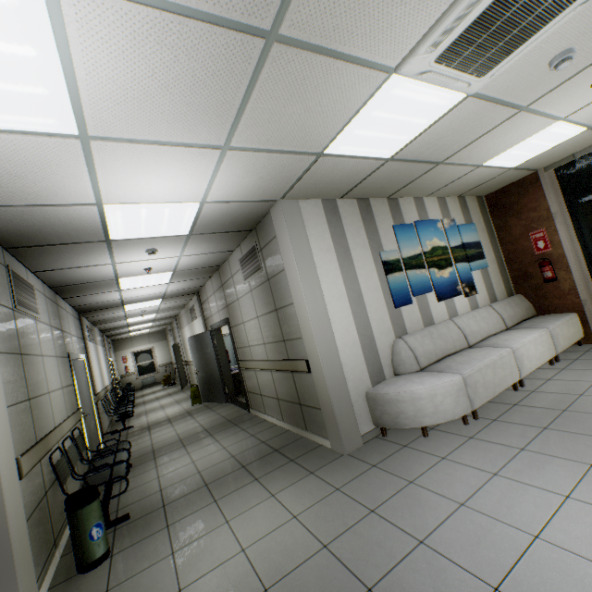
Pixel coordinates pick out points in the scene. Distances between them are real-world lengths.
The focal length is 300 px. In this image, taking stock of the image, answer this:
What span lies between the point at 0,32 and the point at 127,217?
81.4 inches

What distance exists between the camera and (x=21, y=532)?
2312 mm

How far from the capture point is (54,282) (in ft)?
15.7

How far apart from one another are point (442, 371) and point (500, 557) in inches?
86.8

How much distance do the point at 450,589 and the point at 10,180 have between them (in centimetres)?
404

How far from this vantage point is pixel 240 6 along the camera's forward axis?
1.47 meters

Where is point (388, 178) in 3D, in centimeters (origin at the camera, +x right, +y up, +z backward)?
(127, 162, -409)

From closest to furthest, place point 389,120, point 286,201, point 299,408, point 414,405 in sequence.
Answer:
1. point 389,120
2. point 414,405
3. point 286,201
4. point 299,408

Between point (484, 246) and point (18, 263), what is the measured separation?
301 inches

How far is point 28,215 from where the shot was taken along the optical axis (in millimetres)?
2771

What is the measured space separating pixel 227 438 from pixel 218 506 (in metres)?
2.13

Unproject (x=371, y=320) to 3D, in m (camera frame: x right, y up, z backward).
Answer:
(1.08, -0.35, -4.22)

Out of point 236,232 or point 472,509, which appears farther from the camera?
point 236,232

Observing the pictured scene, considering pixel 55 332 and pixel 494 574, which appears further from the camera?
pixel 55 332

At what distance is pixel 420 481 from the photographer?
2732 mm

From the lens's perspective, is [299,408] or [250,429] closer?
[299,408]

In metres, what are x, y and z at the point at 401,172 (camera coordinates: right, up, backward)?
(1.43, 1.67, -3.99)

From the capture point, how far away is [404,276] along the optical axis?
4.69 meters

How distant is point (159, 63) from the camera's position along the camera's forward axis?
1.65 m

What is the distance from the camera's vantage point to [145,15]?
1401 millimetres

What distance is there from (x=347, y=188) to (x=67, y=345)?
5.62 metres

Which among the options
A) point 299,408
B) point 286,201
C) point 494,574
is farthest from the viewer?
point 299,408

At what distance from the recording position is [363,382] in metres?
3.95
